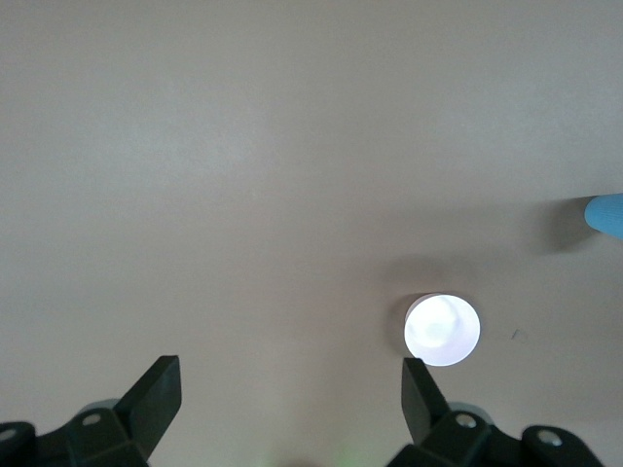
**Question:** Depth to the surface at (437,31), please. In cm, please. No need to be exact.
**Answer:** About 56 cm

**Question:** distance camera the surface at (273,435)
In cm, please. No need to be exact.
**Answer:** About 67 cm

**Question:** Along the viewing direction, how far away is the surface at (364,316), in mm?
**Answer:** About 635 mm

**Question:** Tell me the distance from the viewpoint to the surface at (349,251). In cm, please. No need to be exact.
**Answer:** About 62 cm

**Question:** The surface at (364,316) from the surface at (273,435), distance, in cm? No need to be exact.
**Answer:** About 28 cm

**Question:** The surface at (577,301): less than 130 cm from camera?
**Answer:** Yes

